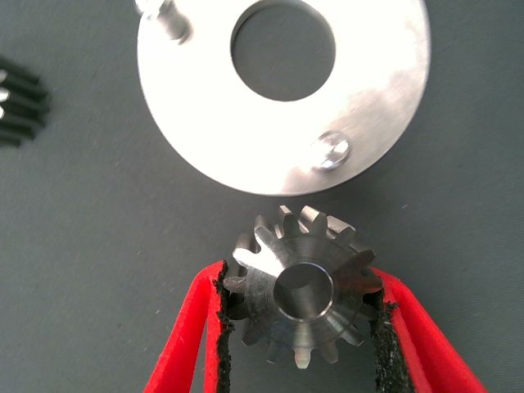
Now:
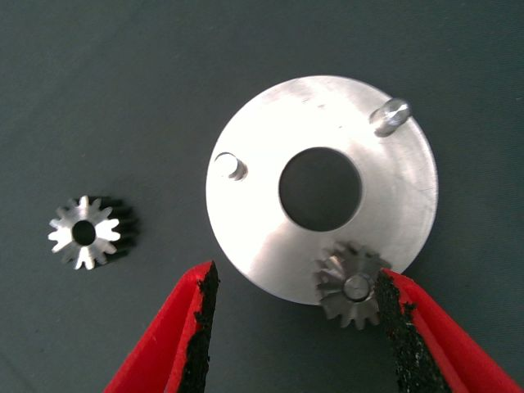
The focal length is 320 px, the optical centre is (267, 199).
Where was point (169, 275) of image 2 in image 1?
[89, 164]
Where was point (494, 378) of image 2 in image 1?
on the gripper
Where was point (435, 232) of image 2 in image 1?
[426, 108]
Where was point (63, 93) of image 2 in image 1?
out of view
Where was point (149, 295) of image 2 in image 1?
[63, 190]
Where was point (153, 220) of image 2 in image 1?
[68, 93]
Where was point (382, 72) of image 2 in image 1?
out of view
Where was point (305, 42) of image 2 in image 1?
out of view
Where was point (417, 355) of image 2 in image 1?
on the gripper
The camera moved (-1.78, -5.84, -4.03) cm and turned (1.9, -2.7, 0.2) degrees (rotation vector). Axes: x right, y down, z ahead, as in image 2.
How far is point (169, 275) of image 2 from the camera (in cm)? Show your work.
In image 1: (89, 164)
Lens distortion: small
Corrected for the turn = (89, 164) rotated by (-1.9, 2.7, -0.2) degrees = (109, 176)
Parallax in y = 176 - 275 = -99 px
Pixels from centre = 176 - 199 = -23 px
Depth = (focal length * move down - pixels from centre * move ahead) / parallax = (320 * (-5.84) - (-23) * (-4.03)) / (-99) = (-1868.8 - 92.69) / (-99) = -1961.49 / (-99) = 19.8 cm
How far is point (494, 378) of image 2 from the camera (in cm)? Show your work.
In image 1: it moves with the camera, so can't triangulate
Estimated depth ≈ 5.9 cm
